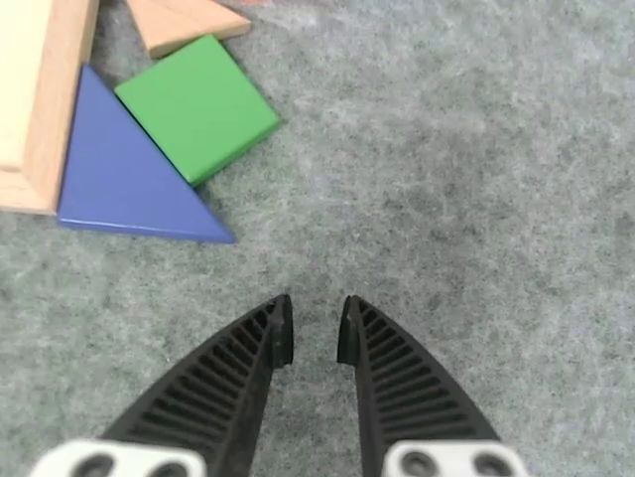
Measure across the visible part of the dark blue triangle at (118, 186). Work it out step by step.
True size ~ 3.2 cm
Edges: (72, 226), (161, 151)
Size in pixels = sqrt((161 - 72)**2 + (226 - 151)**2) = 116 px
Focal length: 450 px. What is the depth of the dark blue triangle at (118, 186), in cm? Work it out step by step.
Distance from the camera = focal length * true size / size in pixels = 450 * 3.2 / 116 = 12.4 cm
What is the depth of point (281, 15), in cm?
15.6
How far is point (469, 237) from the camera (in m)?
0.16
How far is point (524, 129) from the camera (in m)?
0.17
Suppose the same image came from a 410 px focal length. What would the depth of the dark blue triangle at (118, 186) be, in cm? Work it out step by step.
Distance from the camera = focal length * true size / size in pixels = 410 * 3.2 / 116 = 11.3 cm
